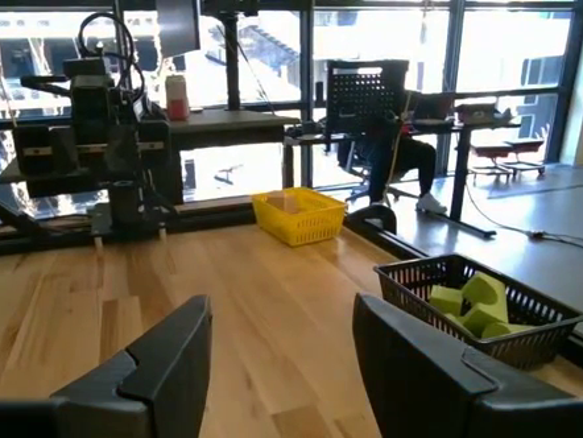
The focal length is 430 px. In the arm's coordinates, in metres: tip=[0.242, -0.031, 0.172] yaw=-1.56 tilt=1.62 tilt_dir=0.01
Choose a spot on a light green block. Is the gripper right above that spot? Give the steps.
Light green block: pixel (445, 297)
Spot straight below the gripper: below the picture
Gap right in the picture ≈ 0.185 m
Gap up in the picture ≈ 0.297 m
Picture right, in the arm's axes = (cos(yaw), sin(yaw)) = (cos(-1.56), sin(-1.56)) = (0.011, -1.000)
Picture up, in the arm's axes = (-sin(yaw), cos(yaw)) = (1.000, 0.011)
Move = gap right × picture right + gap up × picture up = 0.185 × (0.011, -1.000) + 0.297 × (1.000, 0.011) = (0.299, -0.182) m
Target = tip + move = (0.242, -0.031) + (0.299, -0.182) = (0.541, -0.213) m
Length of the move = √(0.299² + (-0.182)²) = 0.350 m
Lined up (within 0.02 m)? 0.350 ≥ 0.02, so no
